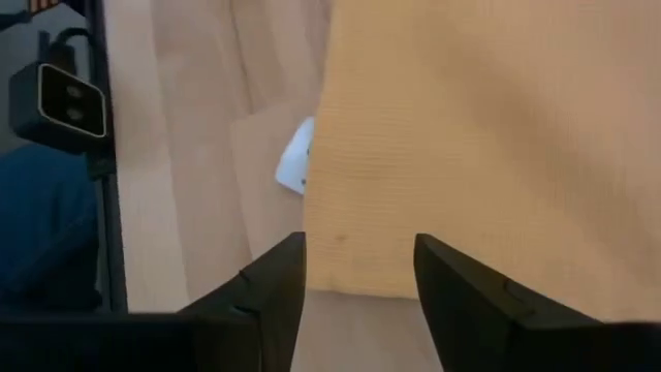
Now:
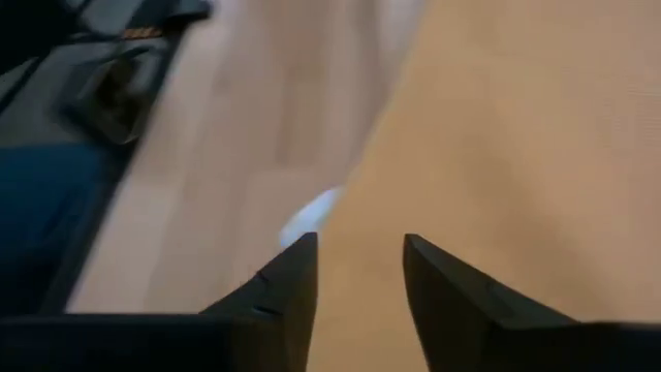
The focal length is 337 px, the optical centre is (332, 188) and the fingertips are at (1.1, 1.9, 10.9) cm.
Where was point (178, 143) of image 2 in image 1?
[150, 118]
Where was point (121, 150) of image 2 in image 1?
[104, 143]
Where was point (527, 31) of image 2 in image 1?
out of view
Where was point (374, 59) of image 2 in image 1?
out of view
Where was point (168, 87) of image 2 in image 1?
[114, 64]
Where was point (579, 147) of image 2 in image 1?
out of view
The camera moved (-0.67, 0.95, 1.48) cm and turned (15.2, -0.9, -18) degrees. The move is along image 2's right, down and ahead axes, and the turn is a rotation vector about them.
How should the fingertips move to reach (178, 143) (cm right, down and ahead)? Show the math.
In image 1: (150, 118)
Lens distortion: small
Corrected for the turn = (150, 118) rotated by (-15.2, 0.9, 18) degrees = (179, 158)
Shift in y = 158 - 143 = 15 px
Pixels from centre = 158 - 188 = -30 px
Depth = (focal length * move down - pixels from centre * move ahead) / shift = (337 * 0.95 - (-30) * 1.48) / 15 = (320.15 - (-44.4)) / 15 = 364.55 / 15 = 24.3 cm
Right of the camera = (x - centre x) * depth / focal length = (178 - 332) * 24.3 / 337 = -11.1 cm
Down from the camera = (y - centre y) * depth / focal length = (143 - 188) * 24.3 / 337 = -3.2 cm
Offset = (right, down, depth) - fingertips = (-11.1, -3.2, 24.3) - (1.1, 1.9, 10.9) = (-12.2, -5.1, 13.4) cm
Is that point where the fingertips would close? no
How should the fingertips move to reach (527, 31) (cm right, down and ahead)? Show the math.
In image 1: out of view, so can't triangulate
Depth by eye ~ 25.9 cm
Right of the camera ~ 15.2 cm
Down from the camera ~ -12.2 cm
Offset = (right, down, depth) - fingertips = (15.2, -12.2, 25.9) - (1.1, 1.9, 10.9) = (14.1, -14.1, 15.0) cm
Is that point where the fingertips would close? no
